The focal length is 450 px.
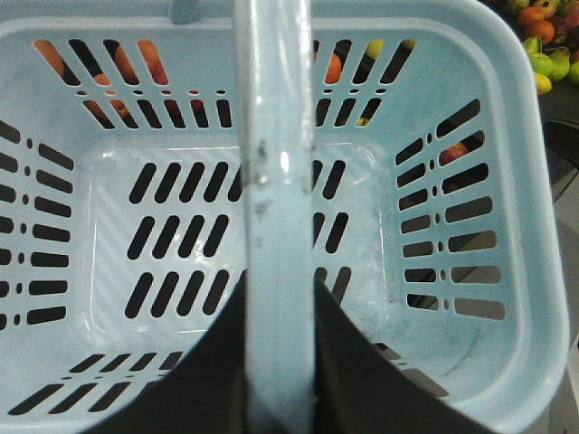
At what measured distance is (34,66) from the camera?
245 millimetres

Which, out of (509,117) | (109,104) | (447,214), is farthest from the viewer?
(109,104)

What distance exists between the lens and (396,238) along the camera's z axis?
0.327 metres

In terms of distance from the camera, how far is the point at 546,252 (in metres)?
0.193

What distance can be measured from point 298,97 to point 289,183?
0.017 m

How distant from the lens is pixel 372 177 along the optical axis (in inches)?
13.54

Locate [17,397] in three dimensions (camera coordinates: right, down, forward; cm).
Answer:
(-12.7, 9.7, 22.0)

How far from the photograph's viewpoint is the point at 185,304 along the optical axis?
320 millimetres

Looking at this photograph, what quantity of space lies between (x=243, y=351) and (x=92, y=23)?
19.7cm

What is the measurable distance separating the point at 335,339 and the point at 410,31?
0.187 m

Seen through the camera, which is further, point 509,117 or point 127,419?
point 509,117

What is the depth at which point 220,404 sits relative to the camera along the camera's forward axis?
0.066 m

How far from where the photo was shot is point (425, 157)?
28.8 centimetres

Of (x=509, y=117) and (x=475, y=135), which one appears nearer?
(x=509, y=117)

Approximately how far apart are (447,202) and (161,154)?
0.676 feet

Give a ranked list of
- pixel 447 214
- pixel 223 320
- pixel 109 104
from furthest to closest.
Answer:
pixel 109 104
pixel 447 214
pixel 223 320

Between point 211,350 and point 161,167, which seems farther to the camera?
point 161,167

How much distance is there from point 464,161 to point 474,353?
0.098 meters

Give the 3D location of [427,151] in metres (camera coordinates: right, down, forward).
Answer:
(0.095, -0.029, 0.285)

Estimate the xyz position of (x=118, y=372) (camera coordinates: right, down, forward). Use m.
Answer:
(-0.092, 0.102, 0.261)

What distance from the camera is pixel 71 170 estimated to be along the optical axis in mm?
318

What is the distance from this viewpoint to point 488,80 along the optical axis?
8.54 inches

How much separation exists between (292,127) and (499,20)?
17.0 centimetres
